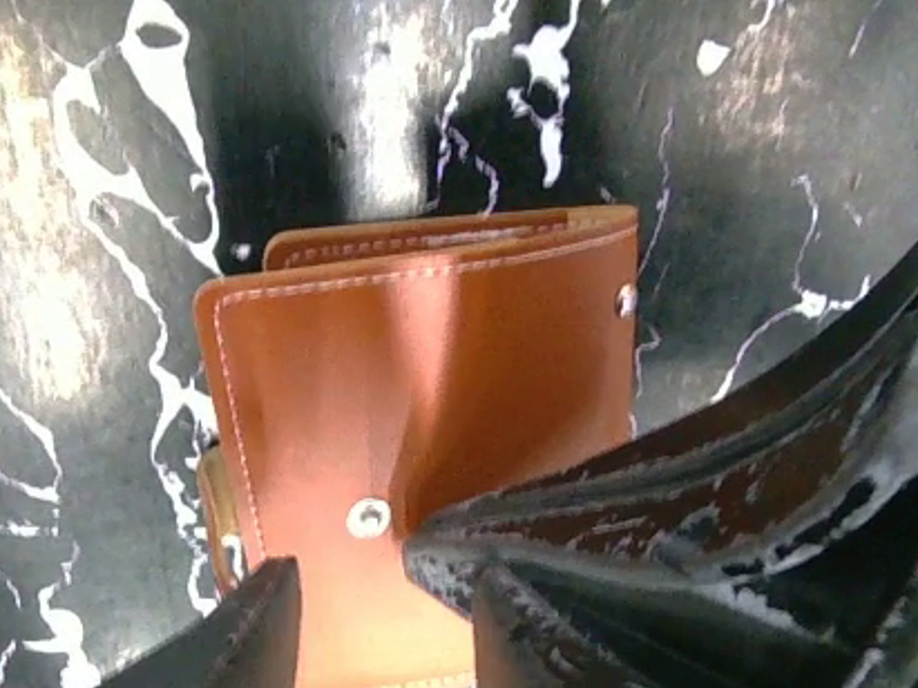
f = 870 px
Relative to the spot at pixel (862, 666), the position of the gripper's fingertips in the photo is higher.
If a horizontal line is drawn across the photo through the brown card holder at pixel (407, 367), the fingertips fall below it.
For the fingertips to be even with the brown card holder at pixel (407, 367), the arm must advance 3 cm.
